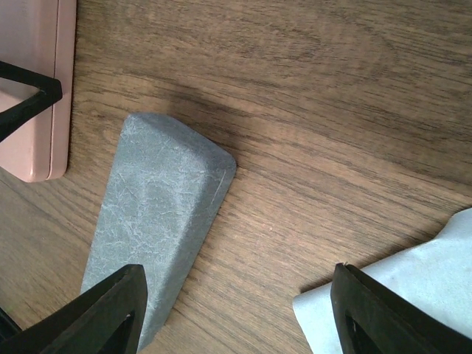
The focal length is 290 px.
How far does the camera sit from the pale blue cloth seen at x=430, y=274? Use inches. Format: JSON
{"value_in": 5.1}
how far ahead along the gripper direction is the pink case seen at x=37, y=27
Use inches. Format: JSON
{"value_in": 6.1}
Could you work out how far sideways the hand must move to line up with the pale blue cloth seen at x=430, y=274? Use inches. Format: JSON Use signs: + is left.
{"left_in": -3.4}
From the wrist camera, does the pink case show up left or right of the gripper? Format: JSON
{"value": "left"}
Tell me the up/down offset of the pink case relative to the end effector's line of sight in the wrist image. Use inches. Format: JSON Positive means up.
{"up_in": 3.2}
